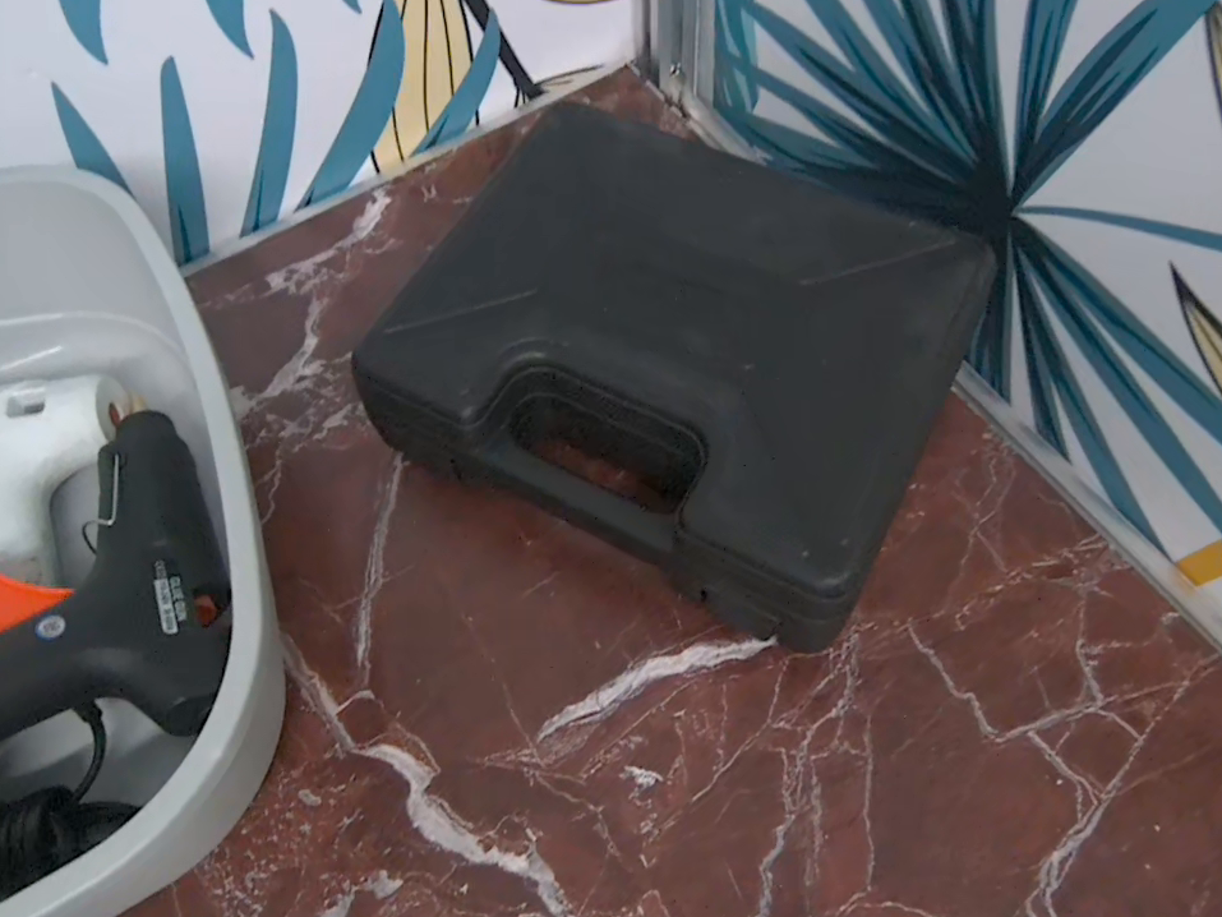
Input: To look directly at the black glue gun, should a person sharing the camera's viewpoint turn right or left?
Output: left
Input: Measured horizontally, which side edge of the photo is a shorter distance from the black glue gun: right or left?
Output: left
